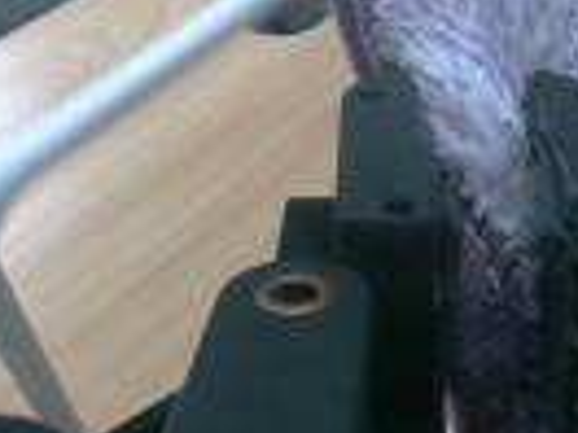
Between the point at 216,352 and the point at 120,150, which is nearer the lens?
the point at 216,352
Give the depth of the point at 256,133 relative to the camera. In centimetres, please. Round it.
I'd estimate 42 centimeters.
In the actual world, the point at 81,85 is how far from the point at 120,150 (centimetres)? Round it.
It's about 5 centimeters.
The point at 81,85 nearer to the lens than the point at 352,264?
no
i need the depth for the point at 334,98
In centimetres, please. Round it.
43 centimeters or so.
